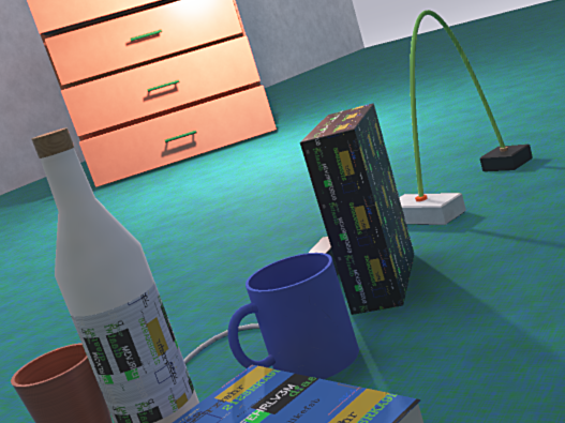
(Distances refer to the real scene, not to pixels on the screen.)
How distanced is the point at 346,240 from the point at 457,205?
0.305 m

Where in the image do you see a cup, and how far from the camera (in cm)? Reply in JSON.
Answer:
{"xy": [68, 408], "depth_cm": 65.0}

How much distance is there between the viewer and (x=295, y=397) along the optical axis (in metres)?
0.609

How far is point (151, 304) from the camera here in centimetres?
63.2

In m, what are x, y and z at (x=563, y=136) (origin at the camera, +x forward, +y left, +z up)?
(1.291, -0.516, 0.138)

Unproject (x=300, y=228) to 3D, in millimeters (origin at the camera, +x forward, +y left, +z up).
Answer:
(1231, -31, -29)

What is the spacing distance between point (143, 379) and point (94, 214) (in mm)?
147

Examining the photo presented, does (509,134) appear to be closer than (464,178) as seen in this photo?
No

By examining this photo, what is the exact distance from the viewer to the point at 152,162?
237.6 centimetres

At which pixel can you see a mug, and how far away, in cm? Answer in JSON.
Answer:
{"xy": [298, 317], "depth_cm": 68.3}

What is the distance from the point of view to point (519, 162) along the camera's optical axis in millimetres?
1185

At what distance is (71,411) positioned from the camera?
65.2 centimetres

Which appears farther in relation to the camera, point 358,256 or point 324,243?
point 324,243

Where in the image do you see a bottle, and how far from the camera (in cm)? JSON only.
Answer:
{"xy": [114, 304], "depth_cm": 61.1}

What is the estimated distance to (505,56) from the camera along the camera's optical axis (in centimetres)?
261.7

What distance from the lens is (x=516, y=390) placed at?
58.1cm

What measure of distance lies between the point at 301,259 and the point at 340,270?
0.070 meters

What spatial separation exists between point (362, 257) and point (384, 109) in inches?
59.03

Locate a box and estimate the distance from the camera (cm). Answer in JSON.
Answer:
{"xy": [360, 208], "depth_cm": 78.0}

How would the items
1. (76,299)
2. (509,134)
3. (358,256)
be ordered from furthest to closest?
1. (509,134)
2. (358,256)
3. (76,299)

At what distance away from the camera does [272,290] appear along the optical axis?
680 mm
